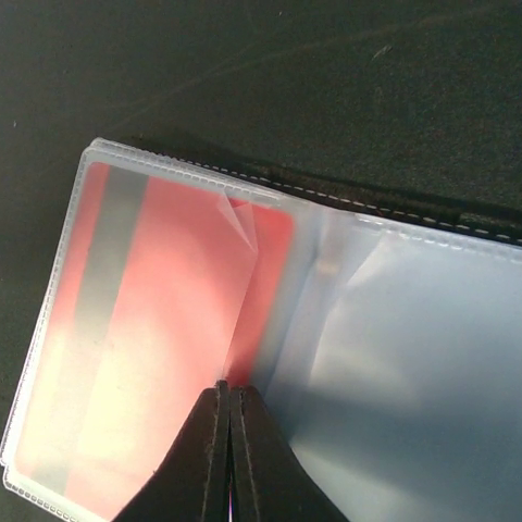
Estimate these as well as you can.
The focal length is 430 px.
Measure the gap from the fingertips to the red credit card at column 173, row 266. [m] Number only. 0.035
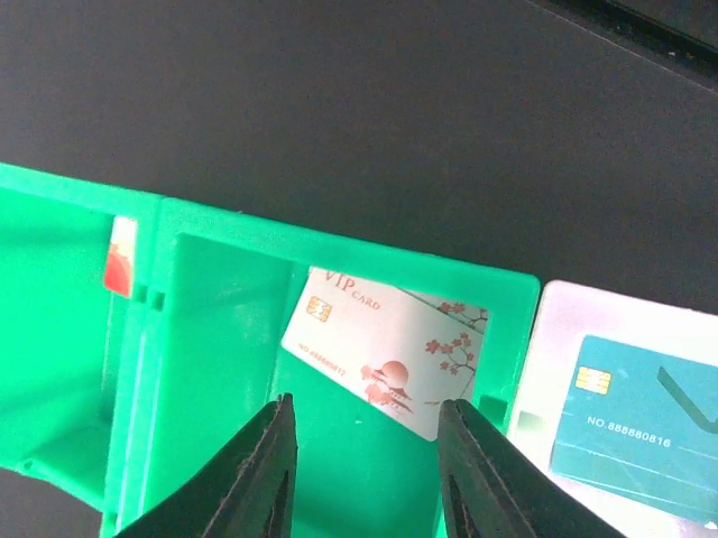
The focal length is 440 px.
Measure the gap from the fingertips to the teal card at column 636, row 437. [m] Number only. 0.125
